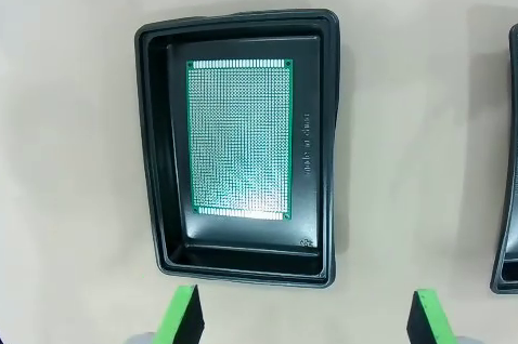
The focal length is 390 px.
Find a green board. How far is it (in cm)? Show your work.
Location: (238, 97)
Opposite edges: (239, 60), (239, 216)
Size in the image = 216 - 60 = 156 px
Actual size ≈ 11.9 cm
Distance = focal length × actual size / size in the image = 390 × 11.9 / 156 = 29.8 cm
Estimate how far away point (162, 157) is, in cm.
27.8
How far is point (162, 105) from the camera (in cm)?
26.9
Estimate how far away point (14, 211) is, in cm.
34.4
